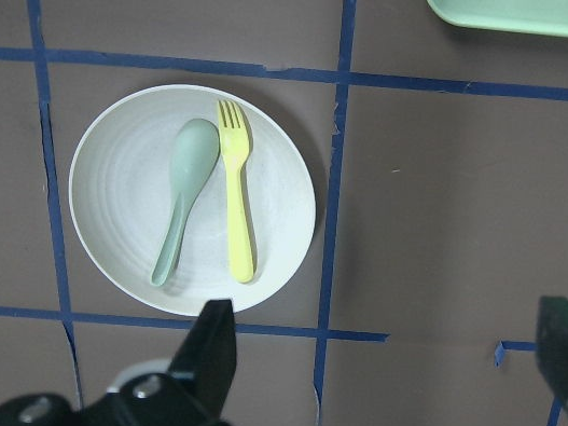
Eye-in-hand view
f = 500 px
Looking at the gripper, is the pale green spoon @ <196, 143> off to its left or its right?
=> Left
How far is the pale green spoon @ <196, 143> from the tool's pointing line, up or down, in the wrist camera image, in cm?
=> Up: 2.3 centimetres
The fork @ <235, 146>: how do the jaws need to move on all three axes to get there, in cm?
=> Left: 10.8 centimetres, up: 2.1 centimetres and forward: 25.5 centimetres
